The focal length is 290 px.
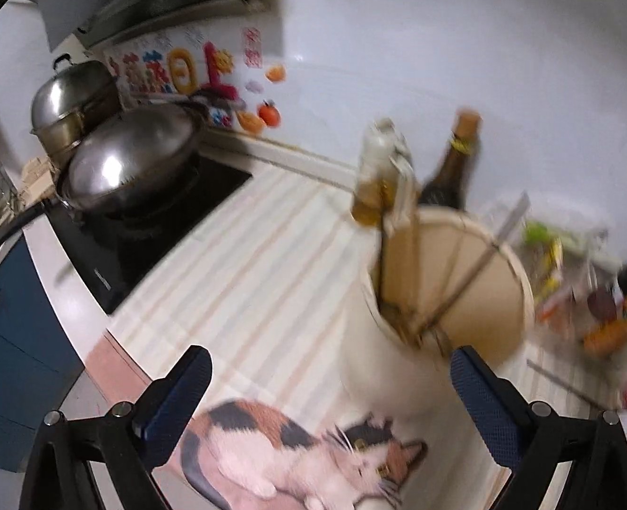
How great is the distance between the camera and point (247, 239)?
490 millimetres

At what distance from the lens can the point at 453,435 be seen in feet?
0.942

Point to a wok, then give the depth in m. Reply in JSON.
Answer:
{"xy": [133, 164], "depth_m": 0.423}

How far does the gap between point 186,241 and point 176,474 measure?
15.05 inches

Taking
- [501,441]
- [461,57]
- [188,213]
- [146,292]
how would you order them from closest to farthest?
[501,441]
[461,57]
[146,292]
[188,213]

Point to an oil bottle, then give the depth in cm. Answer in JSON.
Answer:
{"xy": [375, 173], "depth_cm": 42.6}

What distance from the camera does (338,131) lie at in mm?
493

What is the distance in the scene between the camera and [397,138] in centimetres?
38.0

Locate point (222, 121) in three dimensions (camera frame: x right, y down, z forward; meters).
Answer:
(-0.227, -0.328, 0.639)

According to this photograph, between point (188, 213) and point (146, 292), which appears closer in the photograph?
point (146, 292)

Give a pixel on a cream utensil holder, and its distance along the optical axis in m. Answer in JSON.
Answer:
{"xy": [398, 367], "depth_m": 0.184}

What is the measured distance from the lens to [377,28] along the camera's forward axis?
31.5 cm

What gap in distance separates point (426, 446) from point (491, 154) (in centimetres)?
41.6

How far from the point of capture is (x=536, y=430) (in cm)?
4.9

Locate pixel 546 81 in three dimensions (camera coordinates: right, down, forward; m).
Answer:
(0.291, -0.227, 0.228)

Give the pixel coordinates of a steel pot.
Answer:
(72, 98)

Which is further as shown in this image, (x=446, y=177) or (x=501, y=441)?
(x=446, y=177)

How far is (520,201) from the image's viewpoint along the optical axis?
36.8cm

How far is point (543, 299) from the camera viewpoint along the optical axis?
0.306 metres

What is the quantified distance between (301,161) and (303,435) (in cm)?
49.7

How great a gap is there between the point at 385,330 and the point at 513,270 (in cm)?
13.3
